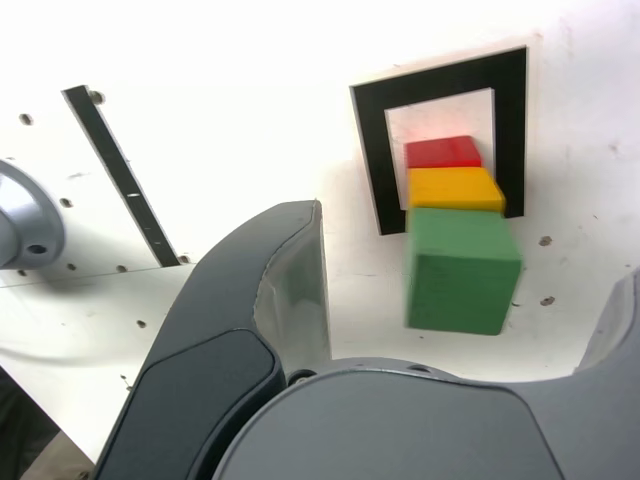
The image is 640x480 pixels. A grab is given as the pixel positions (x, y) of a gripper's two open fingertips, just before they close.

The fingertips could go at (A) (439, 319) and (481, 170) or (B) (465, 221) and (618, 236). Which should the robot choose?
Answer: A

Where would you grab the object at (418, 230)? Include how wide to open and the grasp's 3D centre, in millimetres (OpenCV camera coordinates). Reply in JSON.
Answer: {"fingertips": [[382, 243], [523, 253]], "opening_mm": 62, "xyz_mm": [61, 4, 176]}

